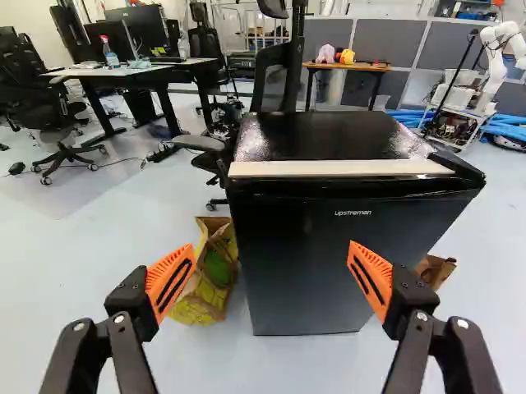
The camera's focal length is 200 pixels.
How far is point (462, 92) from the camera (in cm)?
192.8
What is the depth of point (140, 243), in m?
1.192
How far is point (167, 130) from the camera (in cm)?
256.4
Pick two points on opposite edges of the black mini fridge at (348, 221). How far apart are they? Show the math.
Actual size ≈ 44.3 cm
Opposite edges: (234, 224), (453, 220)
Size in the image = √((453 - 234)² + (224 - 220)²) = 219 px
